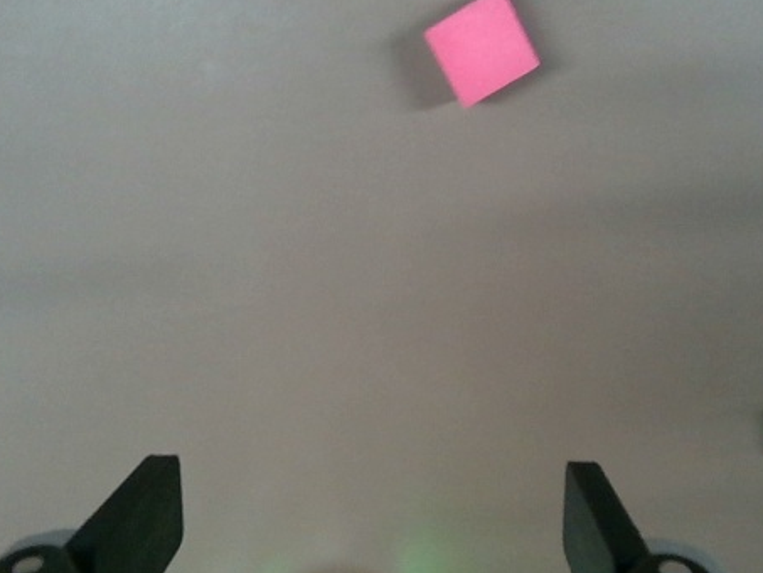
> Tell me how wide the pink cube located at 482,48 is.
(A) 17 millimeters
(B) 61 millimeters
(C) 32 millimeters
B
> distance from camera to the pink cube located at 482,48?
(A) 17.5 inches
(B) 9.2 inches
A
